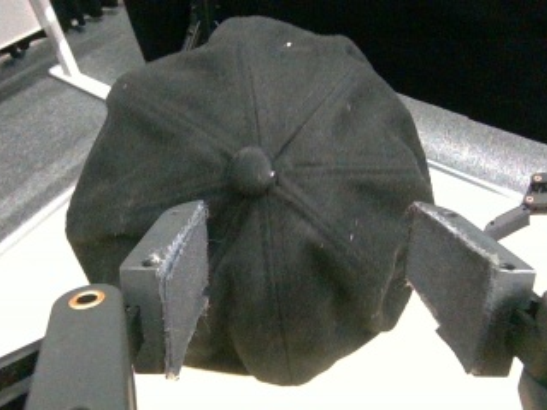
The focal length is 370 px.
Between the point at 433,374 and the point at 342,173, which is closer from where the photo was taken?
the point at 342,173

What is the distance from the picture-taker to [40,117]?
1.492 m

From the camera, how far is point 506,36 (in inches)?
42.66

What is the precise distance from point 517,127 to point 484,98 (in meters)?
0.150

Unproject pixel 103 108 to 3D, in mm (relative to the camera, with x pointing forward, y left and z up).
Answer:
(1528, 702, 399)

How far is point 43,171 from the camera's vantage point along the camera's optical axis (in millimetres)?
1318

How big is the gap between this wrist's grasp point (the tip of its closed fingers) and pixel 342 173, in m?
0.052

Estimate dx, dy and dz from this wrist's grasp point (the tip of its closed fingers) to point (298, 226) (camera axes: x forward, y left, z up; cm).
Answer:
(3.5, 0.0, -0.1)

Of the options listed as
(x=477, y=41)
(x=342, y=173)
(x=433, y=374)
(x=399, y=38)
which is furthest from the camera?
(x=399, y=38)

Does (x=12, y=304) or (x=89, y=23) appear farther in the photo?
(x=89, y=23)

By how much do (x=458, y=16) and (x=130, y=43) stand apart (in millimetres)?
1503

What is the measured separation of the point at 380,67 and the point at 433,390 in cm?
127.4

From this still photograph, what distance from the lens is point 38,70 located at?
5.525 ft

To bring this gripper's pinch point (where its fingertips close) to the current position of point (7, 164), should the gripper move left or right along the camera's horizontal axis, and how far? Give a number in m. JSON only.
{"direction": "left", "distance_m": 0.968}

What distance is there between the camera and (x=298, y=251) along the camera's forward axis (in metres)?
0.148

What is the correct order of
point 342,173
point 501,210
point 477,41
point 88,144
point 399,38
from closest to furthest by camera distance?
point 342,173 → point 501,210 → point 477,41 → point 399,38 → point 88,144

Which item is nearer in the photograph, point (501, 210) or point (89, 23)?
point (501, 210)

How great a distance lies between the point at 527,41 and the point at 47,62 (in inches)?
75.57

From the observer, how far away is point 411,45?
4.117ft

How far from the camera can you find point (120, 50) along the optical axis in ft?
5.960

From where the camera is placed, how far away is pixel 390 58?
1.328m

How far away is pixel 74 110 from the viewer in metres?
1.520

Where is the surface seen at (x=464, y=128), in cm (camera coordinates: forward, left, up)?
(132.2, -68.3, 27.3)

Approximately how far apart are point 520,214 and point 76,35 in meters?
2.190

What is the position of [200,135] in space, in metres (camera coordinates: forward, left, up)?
(0.154, 0.030, 0.029)

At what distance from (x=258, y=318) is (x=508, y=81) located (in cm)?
133.7

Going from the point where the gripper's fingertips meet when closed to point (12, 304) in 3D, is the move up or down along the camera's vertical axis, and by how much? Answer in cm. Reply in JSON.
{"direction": "down", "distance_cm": 9.1}
